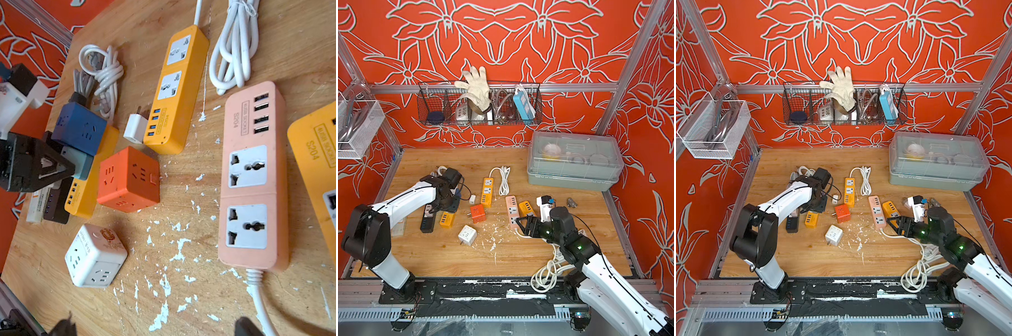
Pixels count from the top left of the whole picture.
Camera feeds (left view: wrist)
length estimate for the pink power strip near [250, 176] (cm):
15.8
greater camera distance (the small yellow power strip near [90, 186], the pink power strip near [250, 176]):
small yellow power strip
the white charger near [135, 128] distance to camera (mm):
362
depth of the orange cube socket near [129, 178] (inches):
11.4
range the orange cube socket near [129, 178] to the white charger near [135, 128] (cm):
10.5
